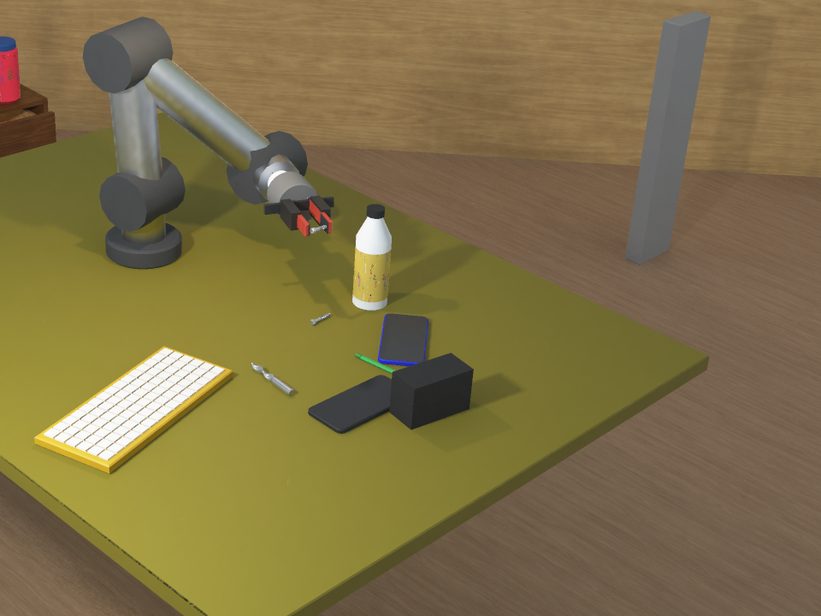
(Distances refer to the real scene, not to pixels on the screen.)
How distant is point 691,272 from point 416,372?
260.8 centimetres

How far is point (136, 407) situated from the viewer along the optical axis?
205.5 cm

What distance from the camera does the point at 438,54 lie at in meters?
5.055

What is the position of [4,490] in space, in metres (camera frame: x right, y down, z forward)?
(-0.943, 0.424, 3.296)

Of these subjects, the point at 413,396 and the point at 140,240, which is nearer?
the point at 413,396

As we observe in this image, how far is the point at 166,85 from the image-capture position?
7.726ft

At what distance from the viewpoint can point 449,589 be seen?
3106 millimetres

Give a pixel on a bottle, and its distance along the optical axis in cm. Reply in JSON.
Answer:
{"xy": [372, 261], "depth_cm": 234.6}

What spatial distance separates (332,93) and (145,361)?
121.08 inches

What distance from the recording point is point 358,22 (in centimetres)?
499.6

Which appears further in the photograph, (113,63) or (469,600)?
(469,600)

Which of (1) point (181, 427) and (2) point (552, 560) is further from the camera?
(2) point (552, 560)

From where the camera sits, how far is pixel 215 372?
2153 millimetres

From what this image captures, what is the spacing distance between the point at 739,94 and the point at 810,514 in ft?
7.002

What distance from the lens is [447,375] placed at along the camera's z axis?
2.092 meters

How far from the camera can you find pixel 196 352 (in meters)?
2.233

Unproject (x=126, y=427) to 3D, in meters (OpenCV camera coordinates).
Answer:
(-0.403, 0.169, 2.011)

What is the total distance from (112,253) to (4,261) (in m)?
0.184
